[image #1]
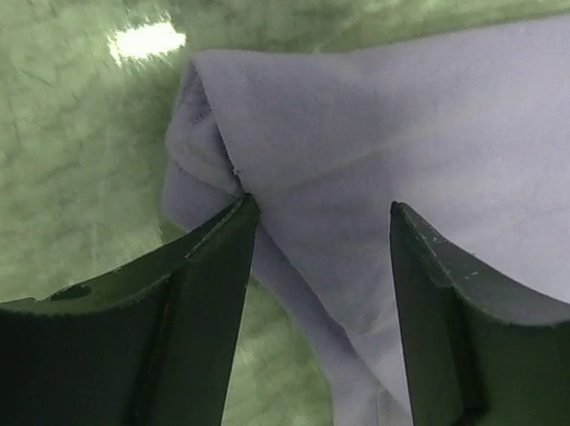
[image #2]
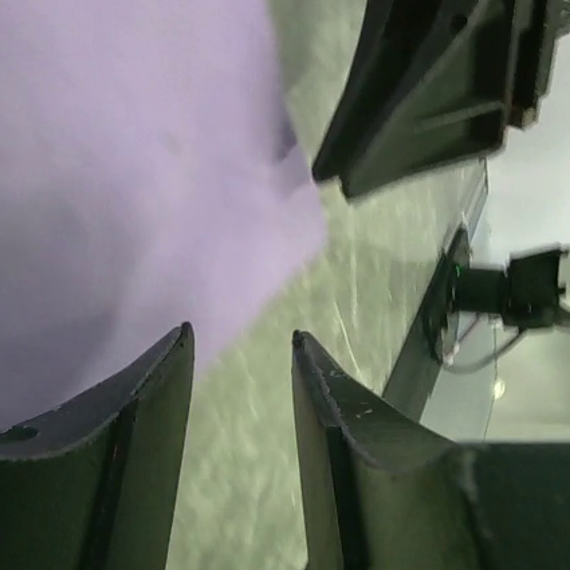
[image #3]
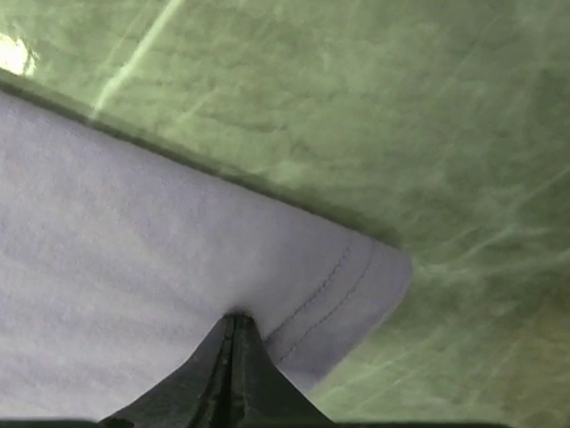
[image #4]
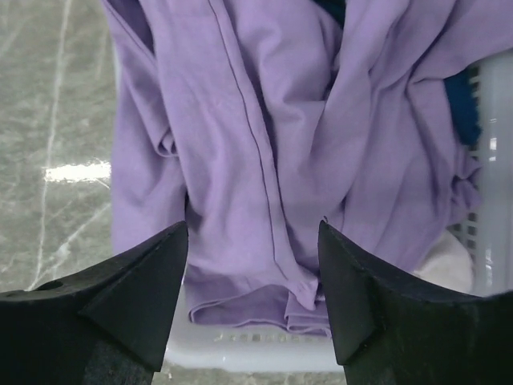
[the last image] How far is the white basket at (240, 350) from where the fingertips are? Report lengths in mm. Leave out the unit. 138
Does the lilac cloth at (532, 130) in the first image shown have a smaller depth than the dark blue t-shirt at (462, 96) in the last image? Yes.
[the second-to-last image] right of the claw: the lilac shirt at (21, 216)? No.
